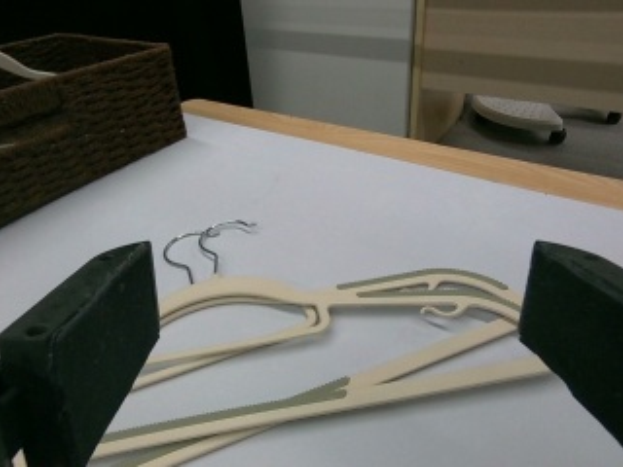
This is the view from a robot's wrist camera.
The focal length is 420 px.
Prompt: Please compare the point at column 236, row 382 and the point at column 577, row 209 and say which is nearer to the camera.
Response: the point at column 236, row 382

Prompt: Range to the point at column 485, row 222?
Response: 36.7cm

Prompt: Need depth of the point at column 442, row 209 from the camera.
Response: 38.8cm

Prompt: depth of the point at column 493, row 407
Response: 23.2cm

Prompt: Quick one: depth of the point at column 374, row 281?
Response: 31.7cm

